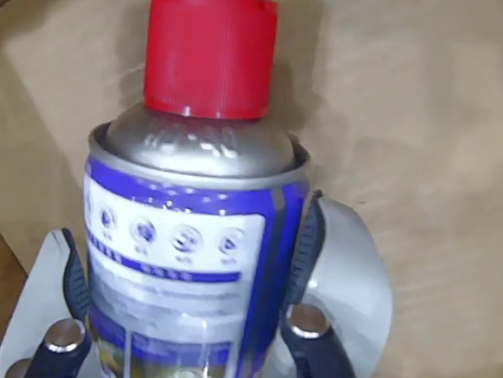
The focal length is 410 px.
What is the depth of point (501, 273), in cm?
15.2
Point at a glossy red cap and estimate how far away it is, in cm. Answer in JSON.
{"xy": [209, 45], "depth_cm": 8.6}
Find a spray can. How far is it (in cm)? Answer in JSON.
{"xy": [193, 188], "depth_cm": 8.2}
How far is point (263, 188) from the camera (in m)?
0.085
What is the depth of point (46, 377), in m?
0.079
